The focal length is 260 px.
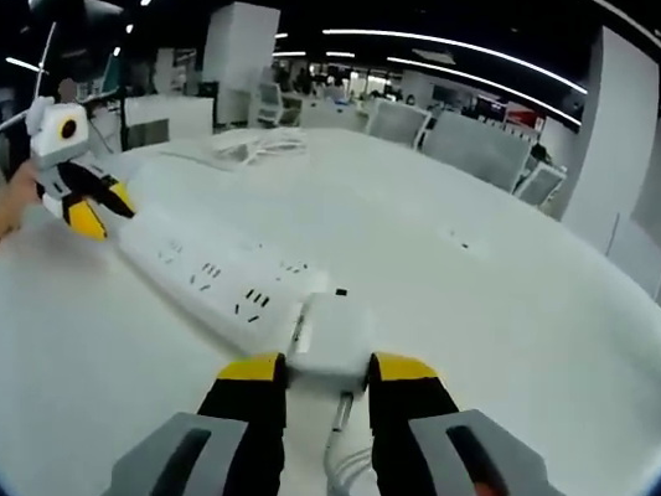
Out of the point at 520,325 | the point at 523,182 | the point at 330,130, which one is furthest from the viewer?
the point at 523,182

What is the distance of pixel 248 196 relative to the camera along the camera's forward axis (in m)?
0.355

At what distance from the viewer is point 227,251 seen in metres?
0.199

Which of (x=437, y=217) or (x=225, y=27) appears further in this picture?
(x=225, y=27)

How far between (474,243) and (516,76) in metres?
4.733

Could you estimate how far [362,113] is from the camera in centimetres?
234.4

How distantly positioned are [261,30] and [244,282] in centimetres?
518.0

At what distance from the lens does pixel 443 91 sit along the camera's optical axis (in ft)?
12.318

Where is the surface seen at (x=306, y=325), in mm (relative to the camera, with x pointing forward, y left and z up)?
(116, 11, -35)

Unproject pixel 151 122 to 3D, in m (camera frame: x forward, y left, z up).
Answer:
(1.469, 1.344, 0.941)

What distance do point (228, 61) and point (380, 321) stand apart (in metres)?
4.844

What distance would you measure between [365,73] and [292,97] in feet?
6.282

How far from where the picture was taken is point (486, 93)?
3.365 meters

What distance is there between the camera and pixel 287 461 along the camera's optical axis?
107mm

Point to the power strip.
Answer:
(212,274)

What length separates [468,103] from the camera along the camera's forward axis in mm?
3622

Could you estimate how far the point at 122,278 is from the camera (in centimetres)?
18.6

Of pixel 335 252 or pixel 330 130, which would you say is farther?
pixel 330 130

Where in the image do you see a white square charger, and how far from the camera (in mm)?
(332,336), 111 mm
